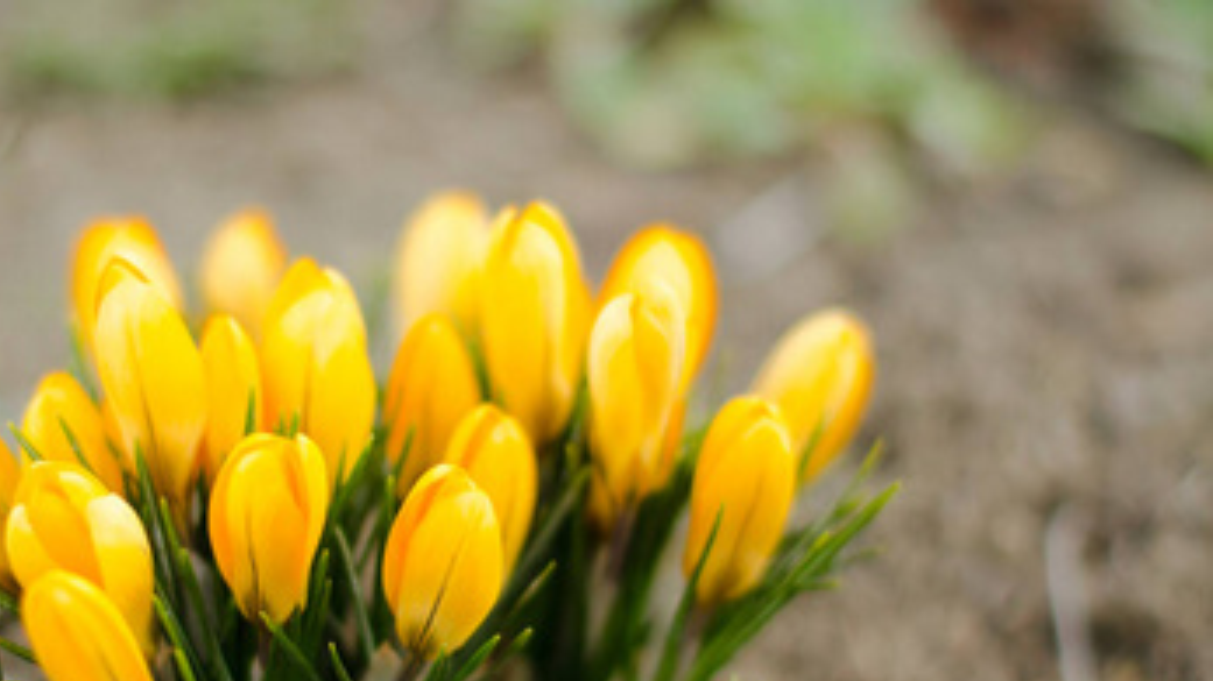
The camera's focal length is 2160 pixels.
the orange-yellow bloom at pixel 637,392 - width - 1.4 centimetres
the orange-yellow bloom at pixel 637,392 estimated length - 3.3 centimetres
